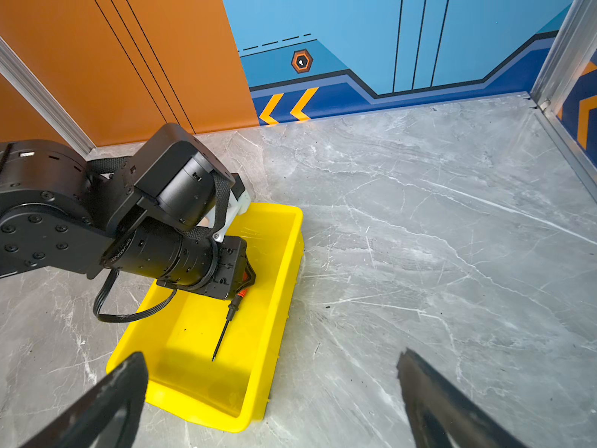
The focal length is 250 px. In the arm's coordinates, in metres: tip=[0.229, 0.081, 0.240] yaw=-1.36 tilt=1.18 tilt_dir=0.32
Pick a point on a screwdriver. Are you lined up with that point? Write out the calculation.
Screwdriver: pixel (231, 313)
Spot straight below the gripper: (327, 415)
Error right in the image ≈ -0.115 m
Error up in the image ≈ 0.109 m
Image right, in the arm's axes = (cos(yaw), sin(yaw)) = (cos(-1.36), sin(-1.36)) = (0.209, -0.978)
Image up, in the arm's axes = (-sin(yaw), cos(yaw)) = (0.978, 0.209)
Move = error right × image right + error up × image up = -0.115 × (0.209, -0.978) + 0.109 × (0.978, 0.209) = (0.083, 0.135) m
Goal = tip + move = (0.229, 0.081) + (0.083, 0.135) = (0.312, 0.216) m
Distance to move = √(0.083² + 0.135²) = 0.158 m
Lined up (within 0.02 m)? 0.158 ≥ 0.02, so no
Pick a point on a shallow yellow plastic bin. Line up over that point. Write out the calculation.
Shallow yellow plastic bin: pixel (214, 393)
Spot straight below the gripper: (327, 415)
Error right in the image ≈ -0.131 m
Error up in the image ≈ 0.023 m
Image right, in the arm's axes = (cos(yaw), sin(yaw)) = (cos(-1.36), sin(-1.36)) = (0.209, -0.978)
Image up, in the arm's axes = (-sin(yaw), cos(yaw)) = (0.978, 0.209)
Move = error right × image right + error up × image up = -0.131 × (0.209, -0.978) + 0.023 × (0.978, 0.209) = (-0.005, 0.133) m
Goal = tip + move = (0.229, 0.081) + (-0.005, 0.133) = (0.224, 0.214) m
Distance to move = √((-0.005)² + 0.133²) = 0.133 m
Lined up already (within 0.02 m)? 0.133 ≥ 0.02, so no
